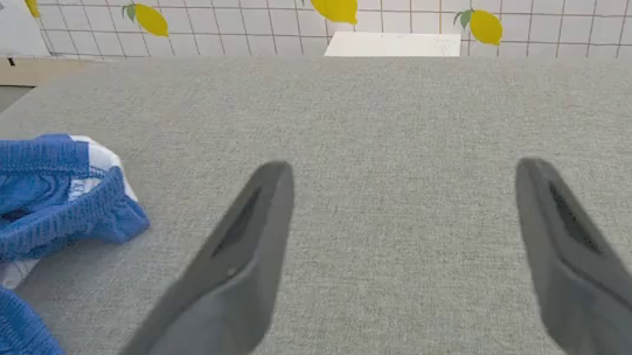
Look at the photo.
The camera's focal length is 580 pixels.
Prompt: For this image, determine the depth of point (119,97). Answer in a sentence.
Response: The camera is separated from point (119,97) by 0.45 metres.

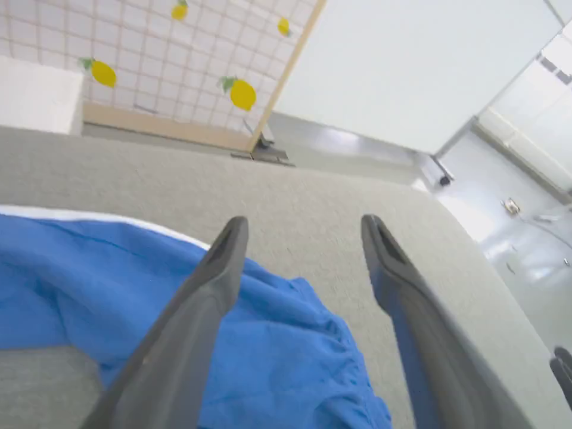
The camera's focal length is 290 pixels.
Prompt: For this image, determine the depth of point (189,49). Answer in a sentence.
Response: The camera is separated from point (189,49) by 0.67 metres.

